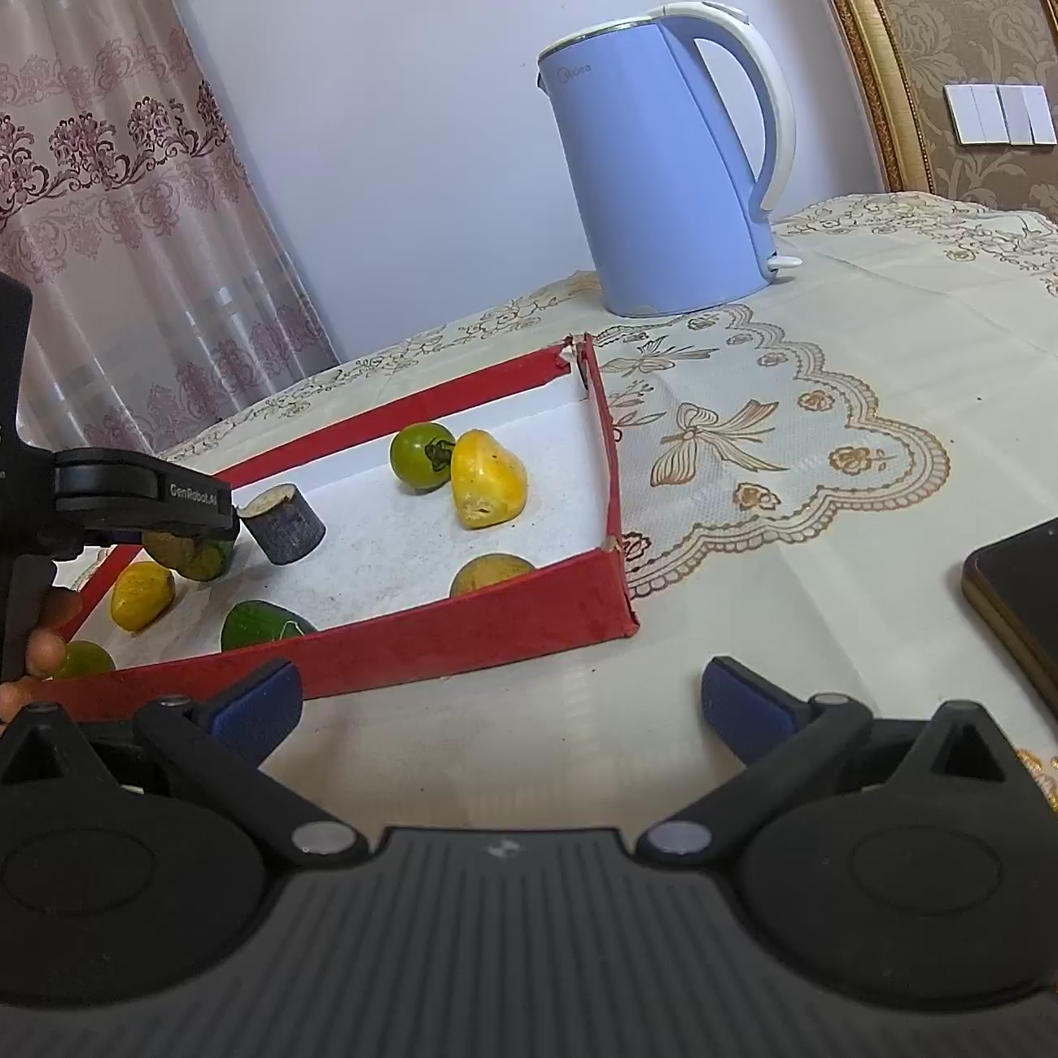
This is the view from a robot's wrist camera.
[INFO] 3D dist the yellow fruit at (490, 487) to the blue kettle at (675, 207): 0.279 metres.
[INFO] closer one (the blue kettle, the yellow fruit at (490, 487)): The yellow fruit.
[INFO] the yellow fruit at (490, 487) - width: 0.032 metres.
